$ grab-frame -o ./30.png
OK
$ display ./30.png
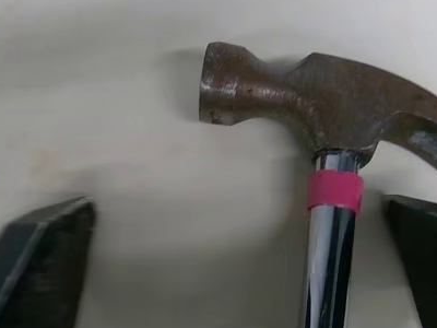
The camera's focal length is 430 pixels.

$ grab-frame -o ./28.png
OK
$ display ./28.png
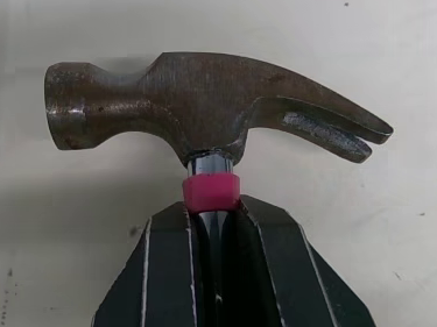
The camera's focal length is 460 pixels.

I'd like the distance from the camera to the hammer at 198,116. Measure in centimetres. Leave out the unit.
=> 10
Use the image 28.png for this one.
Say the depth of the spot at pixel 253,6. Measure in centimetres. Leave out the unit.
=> 14
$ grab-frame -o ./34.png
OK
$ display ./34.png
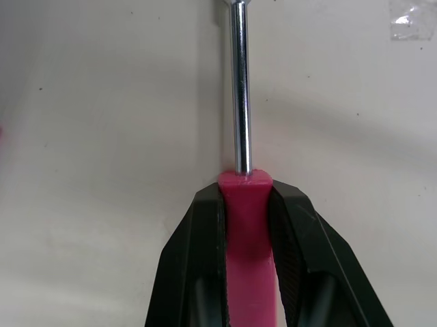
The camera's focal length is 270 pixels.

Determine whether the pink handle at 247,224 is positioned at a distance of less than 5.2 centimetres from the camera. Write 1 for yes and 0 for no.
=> 0
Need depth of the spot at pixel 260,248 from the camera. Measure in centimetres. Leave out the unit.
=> 9
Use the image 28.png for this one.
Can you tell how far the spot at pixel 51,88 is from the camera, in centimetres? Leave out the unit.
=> 10
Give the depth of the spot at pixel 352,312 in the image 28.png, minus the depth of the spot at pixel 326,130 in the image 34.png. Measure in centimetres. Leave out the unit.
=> -3
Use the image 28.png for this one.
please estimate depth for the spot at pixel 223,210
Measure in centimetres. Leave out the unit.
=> 9
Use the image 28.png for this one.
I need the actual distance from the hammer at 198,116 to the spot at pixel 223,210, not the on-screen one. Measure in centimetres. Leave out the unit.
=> 2
